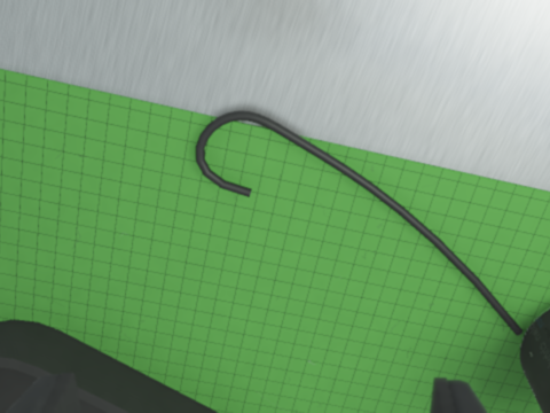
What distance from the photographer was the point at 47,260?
366 mm

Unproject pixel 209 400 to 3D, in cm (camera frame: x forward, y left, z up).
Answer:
(40.6, 4.1, -12.1)

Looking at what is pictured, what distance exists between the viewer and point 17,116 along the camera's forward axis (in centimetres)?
33.1

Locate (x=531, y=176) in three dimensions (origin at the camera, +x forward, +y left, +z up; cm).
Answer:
(33.4, -13.5, 1.6)

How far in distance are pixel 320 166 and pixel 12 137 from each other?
6.21 inches

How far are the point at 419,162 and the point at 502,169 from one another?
1.73 inches

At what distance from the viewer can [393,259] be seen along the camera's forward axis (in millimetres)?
357

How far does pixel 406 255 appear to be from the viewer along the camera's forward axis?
0.356 m

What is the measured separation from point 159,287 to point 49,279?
62 millimetres

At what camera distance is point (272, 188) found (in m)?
0.342

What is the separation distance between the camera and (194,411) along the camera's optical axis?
398 millimetres

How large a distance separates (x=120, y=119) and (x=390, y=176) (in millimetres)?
141

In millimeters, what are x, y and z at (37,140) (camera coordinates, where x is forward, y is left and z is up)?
(336, 121, 34)

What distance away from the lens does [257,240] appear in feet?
1.166

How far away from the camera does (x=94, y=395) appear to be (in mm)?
363

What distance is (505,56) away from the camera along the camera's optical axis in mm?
309
